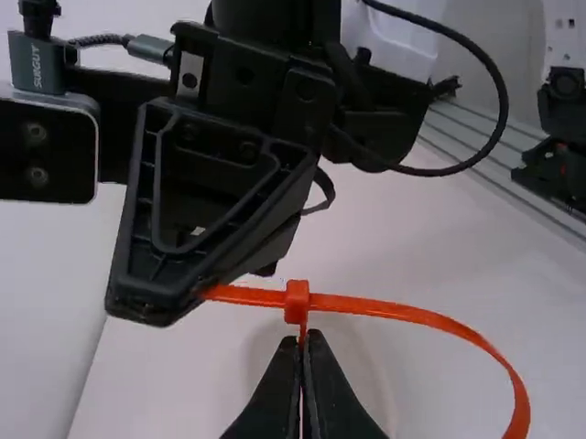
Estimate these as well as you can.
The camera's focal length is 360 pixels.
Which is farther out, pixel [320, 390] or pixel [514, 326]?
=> pixel [514, 326]
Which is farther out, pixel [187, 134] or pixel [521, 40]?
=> pixel [521, 40]
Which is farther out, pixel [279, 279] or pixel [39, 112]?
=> pixel [279, 279]
